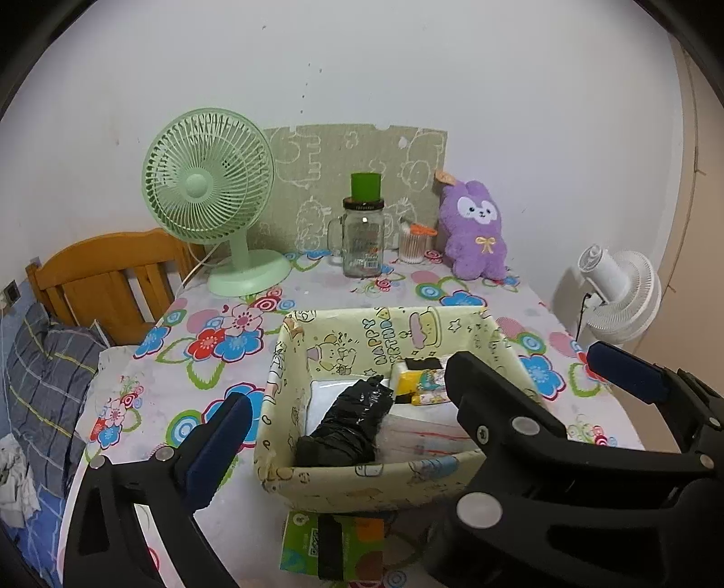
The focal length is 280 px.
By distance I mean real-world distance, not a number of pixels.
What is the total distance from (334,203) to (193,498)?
0.58m

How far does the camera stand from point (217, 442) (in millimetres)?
79

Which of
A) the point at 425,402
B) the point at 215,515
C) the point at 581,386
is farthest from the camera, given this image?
the point at 581,386

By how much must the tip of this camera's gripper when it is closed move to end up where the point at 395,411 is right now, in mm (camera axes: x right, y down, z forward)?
(27, 50, 107)

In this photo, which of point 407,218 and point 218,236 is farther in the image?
point 407,218

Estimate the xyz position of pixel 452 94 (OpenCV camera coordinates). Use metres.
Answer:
(0.183, -0.466, 0.425)

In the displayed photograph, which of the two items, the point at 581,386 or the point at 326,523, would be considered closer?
the point at 326,523

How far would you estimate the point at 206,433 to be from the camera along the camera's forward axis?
0.257ft

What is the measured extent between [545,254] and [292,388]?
2.500ft

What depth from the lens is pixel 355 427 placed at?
0.20 metres

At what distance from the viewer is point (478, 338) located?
0.853 ft

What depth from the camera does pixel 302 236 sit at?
599 millimetres

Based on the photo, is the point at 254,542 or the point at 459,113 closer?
the point at 254,542

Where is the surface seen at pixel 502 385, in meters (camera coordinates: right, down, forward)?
(0.040, 0.020, 0.073)

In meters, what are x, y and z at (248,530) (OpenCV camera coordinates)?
(-0.097, 0.179, 0.166)

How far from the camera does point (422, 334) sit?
265 mm

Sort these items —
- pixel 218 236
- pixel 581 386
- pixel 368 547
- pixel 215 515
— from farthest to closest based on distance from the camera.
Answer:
pixel 218 236 → pixel 581 386 → pixel 215 515 → pixel 368 547

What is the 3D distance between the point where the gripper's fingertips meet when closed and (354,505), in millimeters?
98

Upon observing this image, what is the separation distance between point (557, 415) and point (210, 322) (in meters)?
0.50

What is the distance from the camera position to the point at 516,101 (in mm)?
421

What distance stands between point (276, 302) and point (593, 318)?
0.80 m

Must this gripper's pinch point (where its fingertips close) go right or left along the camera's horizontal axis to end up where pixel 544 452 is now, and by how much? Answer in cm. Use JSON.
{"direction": "right", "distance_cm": 3.9}

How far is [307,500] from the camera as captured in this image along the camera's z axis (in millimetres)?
140

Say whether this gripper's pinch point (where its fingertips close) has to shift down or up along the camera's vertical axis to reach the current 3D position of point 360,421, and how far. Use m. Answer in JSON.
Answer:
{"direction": "down", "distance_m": 0.045}

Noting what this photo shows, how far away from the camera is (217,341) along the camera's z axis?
0.36 m

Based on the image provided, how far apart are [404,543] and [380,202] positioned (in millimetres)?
466

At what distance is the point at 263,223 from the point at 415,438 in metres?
0.55
